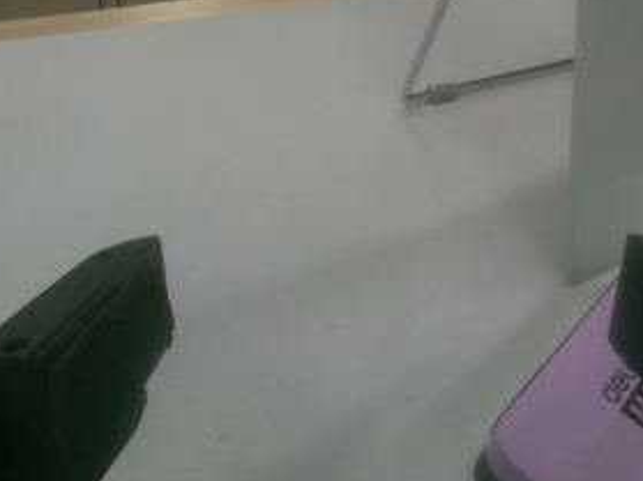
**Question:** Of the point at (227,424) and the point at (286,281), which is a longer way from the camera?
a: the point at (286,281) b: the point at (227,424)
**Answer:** a: the point at (286,281)

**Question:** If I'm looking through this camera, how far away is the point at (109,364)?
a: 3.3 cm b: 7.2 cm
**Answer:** b: 7.2 cm

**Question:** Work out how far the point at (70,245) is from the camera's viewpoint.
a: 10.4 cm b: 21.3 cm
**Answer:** b: 21.3 cm

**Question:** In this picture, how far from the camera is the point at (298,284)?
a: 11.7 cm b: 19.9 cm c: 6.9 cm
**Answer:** b: 19.9 cm

